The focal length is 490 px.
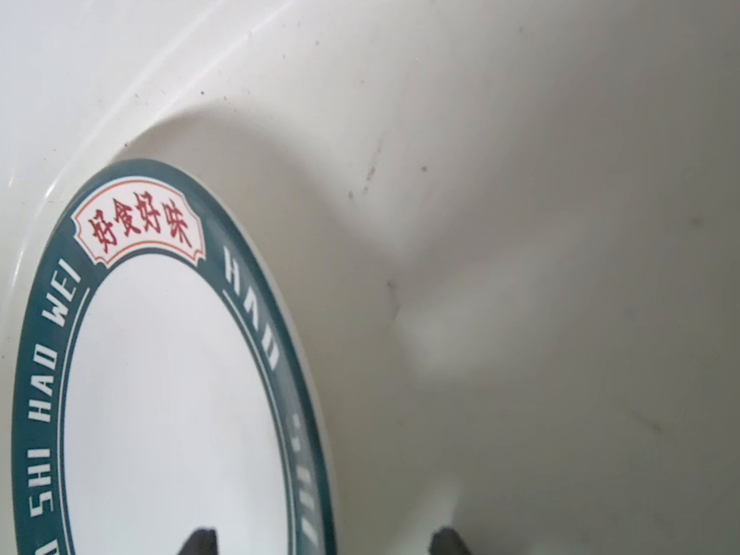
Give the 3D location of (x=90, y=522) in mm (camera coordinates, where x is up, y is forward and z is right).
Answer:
(-83, 170, -101)

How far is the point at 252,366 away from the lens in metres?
0.120

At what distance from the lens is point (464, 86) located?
0.313 feet

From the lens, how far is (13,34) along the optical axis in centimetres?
12.4

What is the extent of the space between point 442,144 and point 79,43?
10.6 cm

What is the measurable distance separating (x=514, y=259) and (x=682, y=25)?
0.040 m

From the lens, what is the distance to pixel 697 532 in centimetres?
7.6

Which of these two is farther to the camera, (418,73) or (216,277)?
(216,277)

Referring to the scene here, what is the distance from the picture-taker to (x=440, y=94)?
0.322 feet

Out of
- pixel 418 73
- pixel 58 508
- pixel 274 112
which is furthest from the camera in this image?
pixel 58 508

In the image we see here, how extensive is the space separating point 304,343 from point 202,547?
1.85 inches

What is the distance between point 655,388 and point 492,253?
32mm

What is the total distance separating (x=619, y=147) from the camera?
0.081 metres

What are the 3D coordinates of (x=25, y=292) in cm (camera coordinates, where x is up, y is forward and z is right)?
(-0.6, 20.2, -15.1)

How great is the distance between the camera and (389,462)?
10.5cm

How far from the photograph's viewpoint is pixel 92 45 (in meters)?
0.130

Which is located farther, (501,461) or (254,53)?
(254,53)

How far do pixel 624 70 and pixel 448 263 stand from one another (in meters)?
0.040

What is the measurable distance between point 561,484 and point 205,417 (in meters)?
0.091

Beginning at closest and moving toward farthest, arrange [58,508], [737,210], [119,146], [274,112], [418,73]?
1. [737,210]
2. [418,73]
3. [274,112]
4. [119,146]
5. [58,508]

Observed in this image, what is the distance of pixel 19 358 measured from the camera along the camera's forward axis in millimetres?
190

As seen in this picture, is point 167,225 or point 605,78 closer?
point 605,78

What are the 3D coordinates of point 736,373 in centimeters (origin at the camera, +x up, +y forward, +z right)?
(-1.2, 7.3, 4.9)
